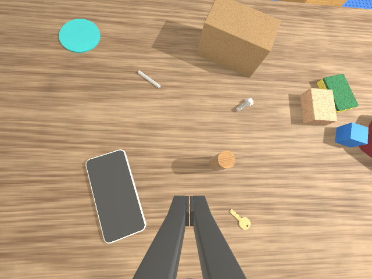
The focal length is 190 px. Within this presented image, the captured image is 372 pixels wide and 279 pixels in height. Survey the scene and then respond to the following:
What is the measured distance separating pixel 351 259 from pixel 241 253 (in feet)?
0.751

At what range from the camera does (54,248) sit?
333mm

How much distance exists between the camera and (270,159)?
409mm

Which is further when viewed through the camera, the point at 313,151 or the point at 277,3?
the point at 277,3

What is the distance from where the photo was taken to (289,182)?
0.402 m

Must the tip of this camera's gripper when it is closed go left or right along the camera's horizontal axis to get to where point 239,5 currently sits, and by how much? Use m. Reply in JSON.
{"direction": "right", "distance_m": 0.104}

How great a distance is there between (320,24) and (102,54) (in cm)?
57.3

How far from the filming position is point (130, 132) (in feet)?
1.290

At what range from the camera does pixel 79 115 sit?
391mm

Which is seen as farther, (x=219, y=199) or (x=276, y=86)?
(x=276, y=86)

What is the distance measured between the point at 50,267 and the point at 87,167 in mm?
179

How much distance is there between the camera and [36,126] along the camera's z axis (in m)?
0.377

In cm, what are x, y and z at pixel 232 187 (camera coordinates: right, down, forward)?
(9.5, 10.0, 38.7)

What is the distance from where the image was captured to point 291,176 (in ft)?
1.330

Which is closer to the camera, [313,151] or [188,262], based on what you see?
[188,262]

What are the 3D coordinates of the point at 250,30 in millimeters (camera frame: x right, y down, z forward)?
(124, -211, 364)

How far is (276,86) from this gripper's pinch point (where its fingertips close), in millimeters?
423

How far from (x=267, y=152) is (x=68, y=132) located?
42.1 cm

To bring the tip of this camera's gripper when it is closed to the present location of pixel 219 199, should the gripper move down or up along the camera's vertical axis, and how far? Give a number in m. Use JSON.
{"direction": "down", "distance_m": 0.076}

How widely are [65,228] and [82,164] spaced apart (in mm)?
116

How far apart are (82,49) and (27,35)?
0.410 ft

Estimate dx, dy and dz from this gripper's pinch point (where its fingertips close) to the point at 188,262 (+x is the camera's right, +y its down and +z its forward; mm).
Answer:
(1, 185, 218)

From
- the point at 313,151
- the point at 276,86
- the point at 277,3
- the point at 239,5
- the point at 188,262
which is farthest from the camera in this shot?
the point at 277,3

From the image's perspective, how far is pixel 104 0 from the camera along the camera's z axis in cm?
46.1

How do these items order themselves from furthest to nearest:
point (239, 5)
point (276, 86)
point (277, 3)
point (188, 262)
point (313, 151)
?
1. point (277, 3)
2. point (276, 86)
3. point (313, 151)
4. point (239, 5)
5. point (188, 262)

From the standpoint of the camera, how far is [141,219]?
1.148 ft

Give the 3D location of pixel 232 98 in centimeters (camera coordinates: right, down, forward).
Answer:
(10.7, -9.6, 43.4)
